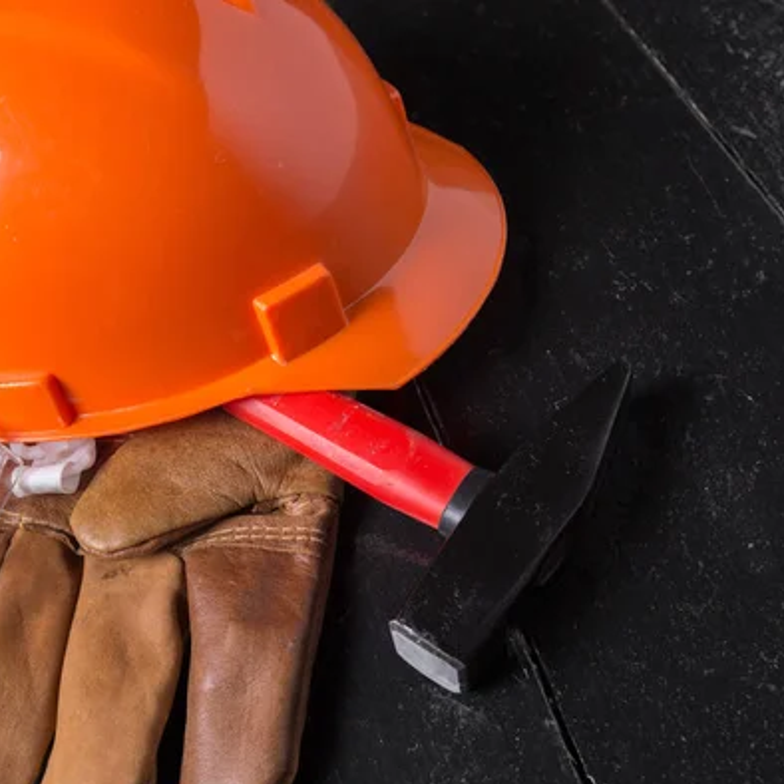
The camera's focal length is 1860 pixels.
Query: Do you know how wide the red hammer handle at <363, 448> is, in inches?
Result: 1.0 inches
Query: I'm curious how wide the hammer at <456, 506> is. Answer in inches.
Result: 4.7 inches
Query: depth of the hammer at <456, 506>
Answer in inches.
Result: 24.1 inches
